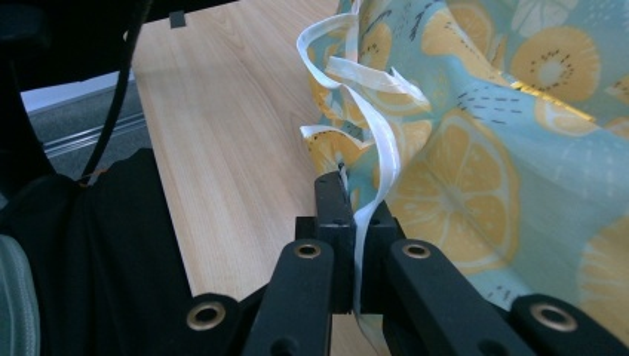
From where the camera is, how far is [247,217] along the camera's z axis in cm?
24.0

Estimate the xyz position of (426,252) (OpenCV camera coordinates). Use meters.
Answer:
(0.024, 0.016, 0.070)

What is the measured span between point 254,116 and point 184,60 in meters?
0.148

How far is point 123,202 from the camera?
0.328 metres

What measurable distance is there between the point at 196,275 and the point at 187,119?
16.7cm

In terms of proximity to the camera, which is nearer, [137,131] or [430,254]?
[430,254]

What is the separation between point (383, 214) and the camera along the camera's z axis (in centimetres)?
8.5

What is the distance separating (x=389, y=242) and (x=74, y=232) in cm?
33.0

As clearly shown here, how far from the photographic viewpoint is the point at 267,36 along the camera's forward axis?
418 millimetres

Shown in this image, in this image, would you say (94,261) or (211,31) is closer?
(94,261)

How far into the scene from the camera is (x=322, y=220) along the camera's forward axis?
0.268 feet

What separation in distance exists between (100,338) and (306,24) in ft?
1.345

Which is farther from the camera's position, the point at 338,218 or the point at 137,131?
the point at 137,131

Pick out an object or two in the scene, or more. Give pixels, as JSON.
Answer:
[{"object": "white drawstring", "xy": [379, 149]}]

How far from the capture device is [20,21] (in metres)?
0.334

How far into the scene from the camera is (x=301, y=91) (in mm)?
338

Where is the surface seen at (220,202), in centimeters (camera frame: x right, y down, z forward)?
(-7.2, 1.9, 25.0)

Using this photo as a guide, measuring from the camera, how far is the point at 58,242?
0.938ft
